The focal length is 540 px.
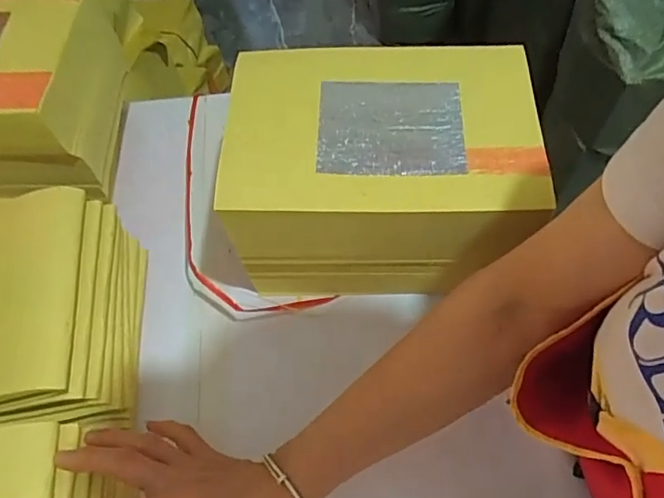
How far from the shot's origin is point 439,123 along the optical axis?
0.408 metres

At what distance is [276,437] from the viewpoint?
18.47 inches

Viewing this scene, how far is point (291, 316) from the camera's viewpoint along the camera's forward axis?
1.610ft

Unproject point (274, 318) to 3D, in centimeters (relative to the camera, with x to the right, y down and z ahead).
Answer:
(-5.2, 6.3, 49.2)

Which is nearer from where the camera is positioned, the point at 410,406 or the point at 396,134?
the point at 410,406

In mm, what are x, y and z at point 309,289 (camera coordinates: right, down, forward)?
(-20, 37, 493)

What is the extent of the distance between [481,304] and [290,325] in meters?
0.213

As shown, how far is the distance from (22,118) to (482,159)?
1.120 ft

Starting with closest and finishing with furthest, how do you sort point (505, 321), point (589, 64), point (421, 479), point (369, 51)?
1. point (505, 321)
2. point (421, 479)
3. point (369, 51)
4. point (589, 64)

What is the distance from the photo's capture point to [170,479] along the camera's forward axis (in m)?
0.349

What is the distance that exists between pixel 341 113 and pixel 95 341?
0.253 metres

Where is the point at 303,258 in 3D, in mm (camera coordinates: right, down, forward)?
(-23, 8, 439)

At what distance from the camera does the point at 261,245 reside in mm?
422

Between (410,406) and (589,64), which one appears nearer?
(410,406)

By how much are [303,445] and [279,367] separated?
13.7 centimetres

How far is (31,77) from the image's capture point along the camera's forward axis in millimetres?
422

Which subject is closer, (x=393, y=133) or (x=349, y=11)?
(x=393, y=133)

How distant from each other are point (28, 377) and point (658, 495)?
369 millimetres

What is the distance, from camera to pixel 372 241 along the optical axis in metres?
0.413

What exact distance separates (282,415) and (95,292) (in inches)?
7.34

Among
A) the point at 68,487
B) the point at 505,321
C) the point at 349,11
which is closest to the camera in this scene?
the point at 505,321

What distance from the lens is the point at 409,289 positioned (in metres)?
0.491

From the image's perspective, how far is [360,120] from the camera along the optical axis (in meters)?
0.410
